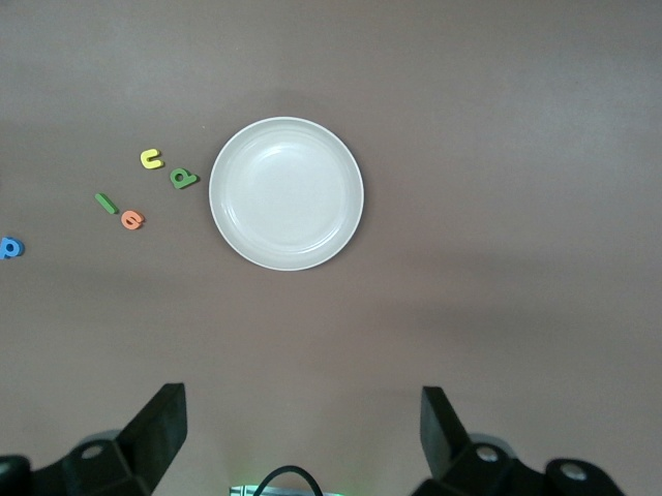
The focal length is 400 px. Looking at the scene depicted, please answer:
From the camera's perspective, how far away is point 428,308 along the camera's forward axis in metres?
0.57

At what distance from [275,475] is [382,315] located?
0.30 metres

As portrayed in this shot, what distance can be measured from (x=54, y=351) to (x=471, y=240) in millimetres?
630

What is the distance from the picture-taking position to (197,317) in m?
0.58

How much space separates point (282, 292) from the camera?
1.872 ft

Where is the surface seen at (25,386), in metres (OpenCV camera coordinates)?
(-0.470, 0.210, 0.605)

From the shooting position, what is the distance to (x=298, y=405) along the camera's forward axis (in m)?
0.61

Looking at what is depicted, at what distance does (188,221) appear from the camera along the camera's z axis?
547 millimetres

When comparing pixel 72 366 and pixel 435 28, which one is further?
pixel 72 366

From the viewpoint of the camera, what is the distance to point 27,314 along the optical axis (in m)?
0.58

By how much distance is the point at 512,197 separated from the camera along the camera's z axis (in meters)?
0.54

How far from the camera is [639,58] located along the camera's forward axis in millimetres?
499

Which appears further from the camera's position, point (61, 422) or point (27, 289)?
point (61, 422)

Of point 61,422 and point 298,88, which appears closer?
point 298,88

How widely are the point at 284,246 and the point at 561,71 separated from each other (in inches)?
16.57

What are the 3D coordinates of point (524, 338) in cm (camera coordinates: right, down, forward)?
(28.2, 13.1, 58.7)

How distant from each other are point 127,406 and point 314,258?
0.38 meters

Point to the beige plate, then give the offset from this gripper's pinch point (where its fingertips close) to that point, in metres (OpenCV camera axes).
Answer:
(288, 193), offset (-0.050, -0.134, 0.370)
